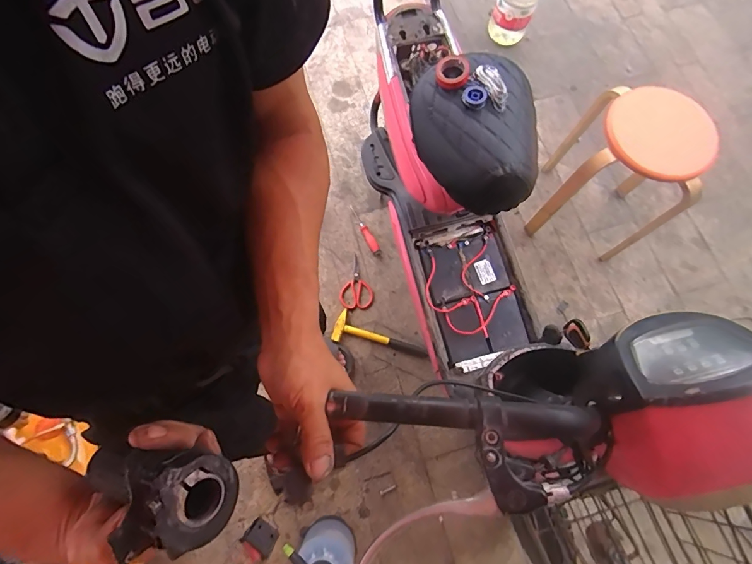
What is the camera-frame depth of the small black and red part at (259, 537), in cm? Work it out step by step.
Edge pixels: (272, 525), (247, 557)
Real span across the view ≈ 2.6 cm
Apparent span = √((272 − 247)² + (557 − 525)²) = 41 px
Focal length ≈ 390 px
Depth = focal length × real span / apparent span = 390 × 2.6 / 41 = 24.7 cm
